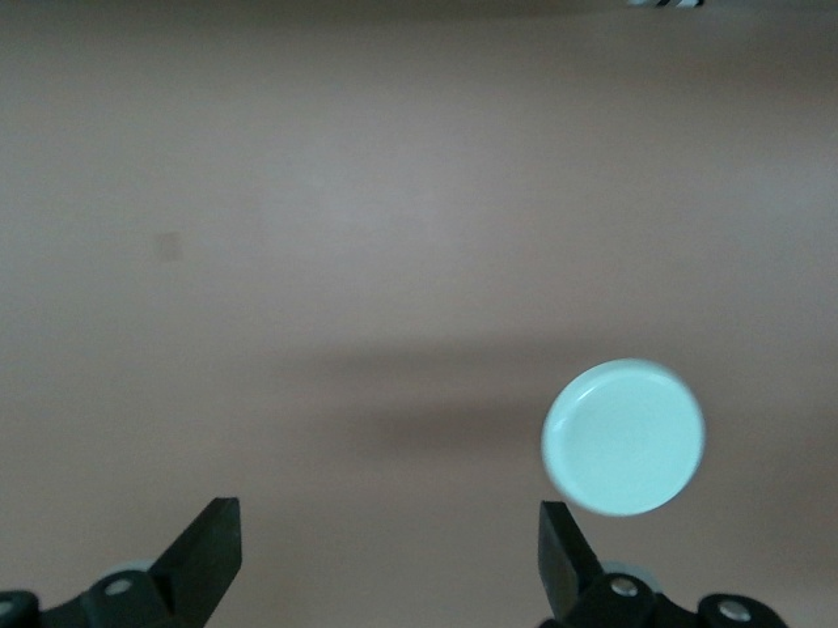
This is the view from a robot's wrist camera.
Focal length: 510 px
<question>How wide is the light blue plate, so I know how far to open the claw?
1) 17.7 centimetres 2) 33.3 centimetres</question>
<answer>1) 17.7 centimetres</answer>
